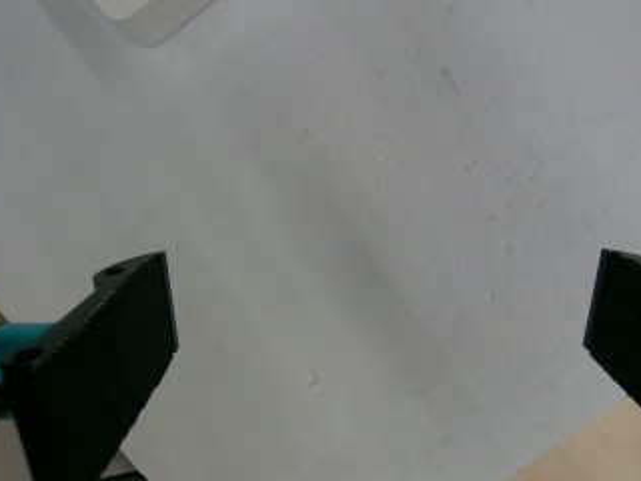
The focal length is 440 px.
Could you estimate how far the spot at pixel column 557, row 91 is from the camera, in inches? 7.8 in.
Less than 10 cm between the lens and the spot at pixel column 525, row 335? No.
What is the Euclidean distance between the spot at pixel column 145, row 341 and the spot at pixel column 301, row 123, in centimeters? 13.7 cm.
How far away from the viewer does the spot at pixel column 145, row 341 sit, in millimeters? 89 mm.
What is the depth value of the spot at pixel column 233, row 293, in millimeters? 209 mm.
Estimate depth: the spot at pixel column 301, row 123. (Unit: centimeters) 20.1 cm.
